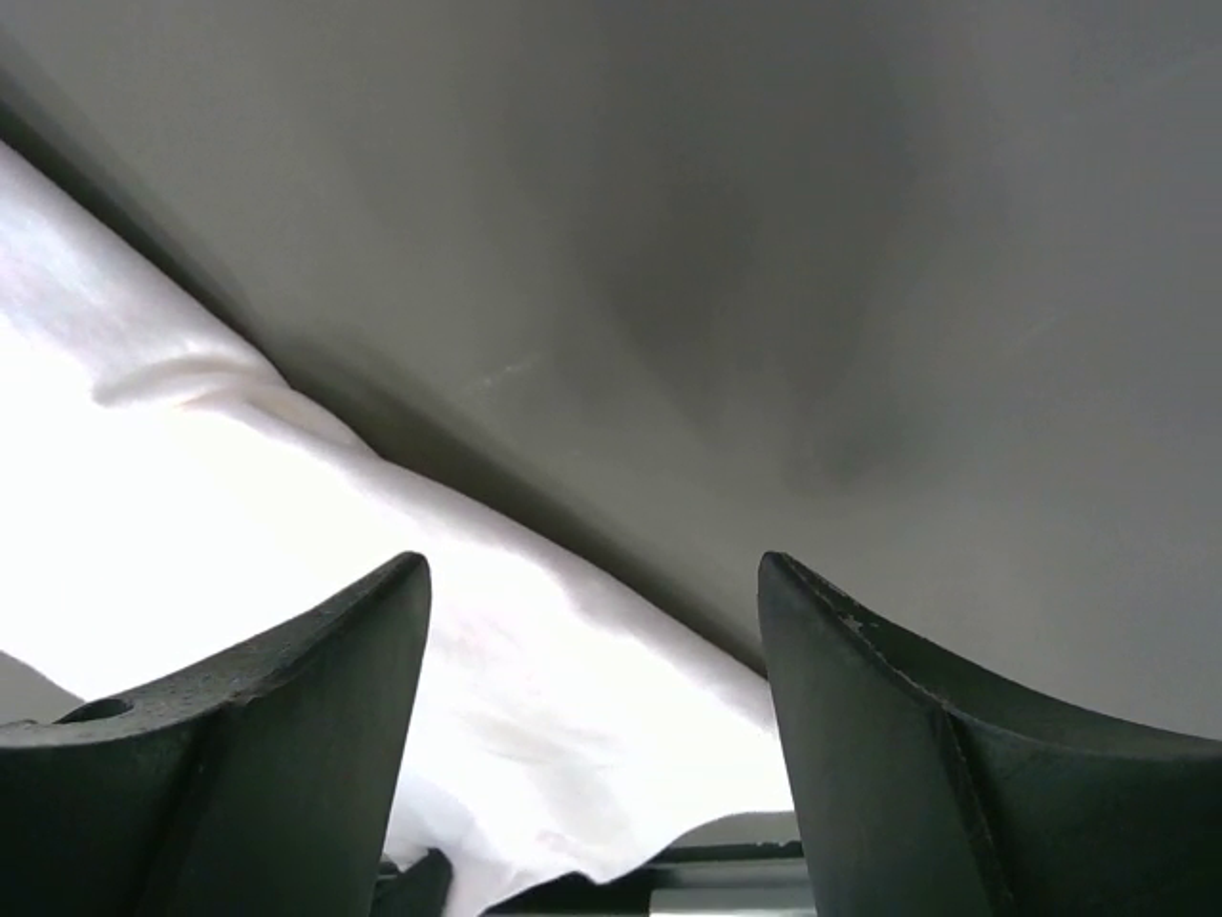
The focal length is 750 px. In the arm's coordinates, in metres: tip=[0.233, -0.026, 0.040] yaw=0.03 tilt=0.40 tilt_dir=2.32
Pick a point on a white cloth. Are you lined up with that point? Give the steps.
White cloth: pixel (188, 505)
Going straight down, the gripper lands at: (632, 478)
Offset right in the image ~ -0.129 m
Offset up in the image ~ -0.028 m
Image right, in the arm's axes = (cos(yaw), sin(yaw)) = (cos(0.03), sin(0.03)) = (1.000, 0.030)
Image up, in the arm's axes = (-sin(yaw), cos(yaw)) = (-0.030, 1.000)
Move = offset right * image right + offset up * image up = -0.129 * (1.000, 0.030) + (-0.028) * (-0.030, 1.000) = (-0.128, -0.032) m
Goal = tip + move = (0.233, -0.026) + (-0.128, -0.032) = (0.105, -0.058) m
Length of the move = sqrt((-0.128)**2 + (-0.032)**2) = 0.132 m
Lined up (within 0.02 m)? 0.132 >= 0.02, so no
